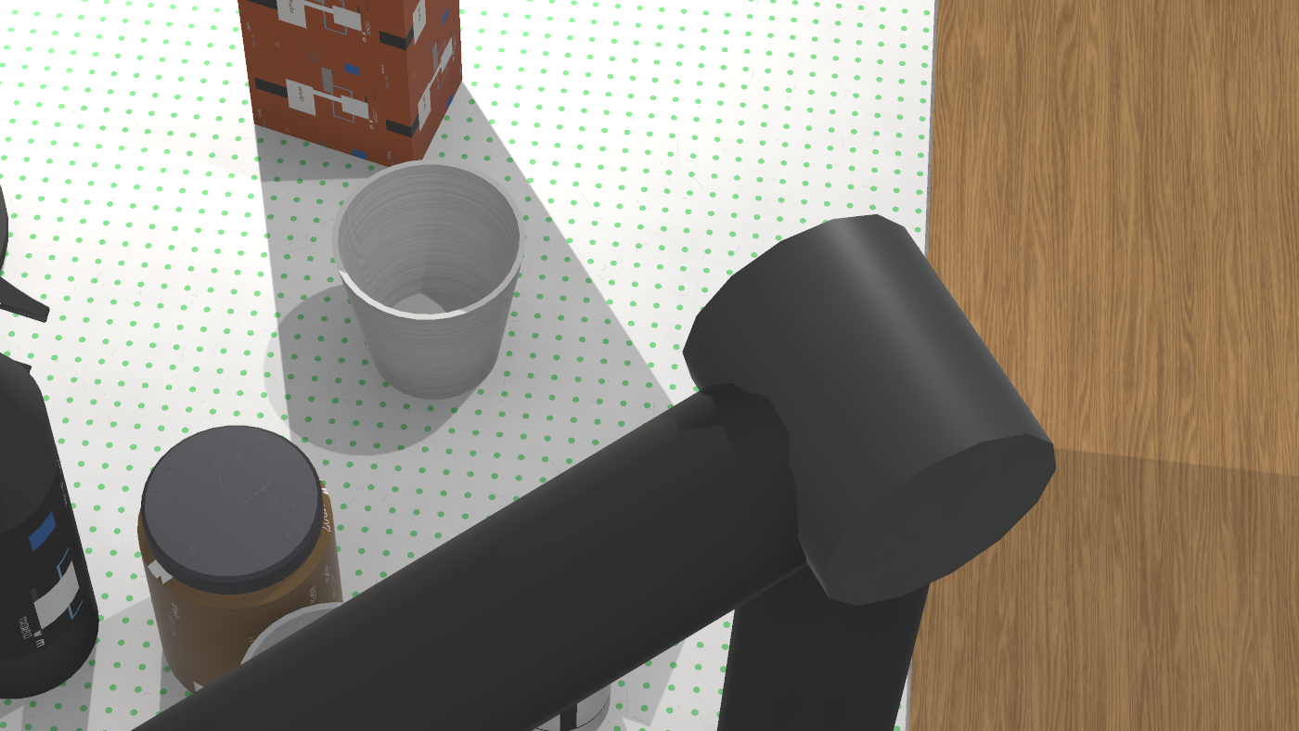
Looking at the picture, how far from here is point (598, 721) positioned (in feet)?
4.87

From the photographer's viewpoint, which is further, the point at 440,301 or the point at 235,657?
the point at 440,301

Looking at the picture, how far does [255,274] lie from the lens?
5.314ft

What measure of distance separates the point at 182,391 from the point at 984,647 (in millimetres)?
909

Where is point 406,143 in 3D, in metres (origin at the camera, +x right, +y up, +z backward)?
(-0.123, 0.113, -1.631)

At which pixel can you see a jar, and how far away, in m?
(233,545), 1.393 m

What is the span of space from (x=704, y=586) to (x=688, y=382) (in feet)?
2.61

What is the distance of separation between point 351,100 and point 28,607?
332 millimetres

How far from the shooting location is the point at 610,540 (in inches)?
31.22

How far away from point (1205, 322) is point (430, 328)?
111.8 cm

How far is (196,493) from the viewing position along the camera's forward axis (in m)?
1.41

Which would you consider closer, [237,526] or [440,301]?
[237,526]

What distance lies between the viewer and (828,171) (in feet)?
5.45

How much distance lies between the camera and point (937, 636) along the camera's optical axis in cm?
233.8

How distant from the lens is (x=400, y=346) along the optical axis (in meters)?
1.53

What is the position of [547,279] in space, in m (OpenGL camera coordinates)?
(-0.051, 0.043, -1.622)

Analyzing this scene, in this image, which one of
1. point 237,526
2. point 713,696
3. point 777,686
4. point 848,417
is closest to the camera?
point 848,417

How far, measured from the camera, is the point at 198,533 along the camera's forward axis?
139.6 centimetres
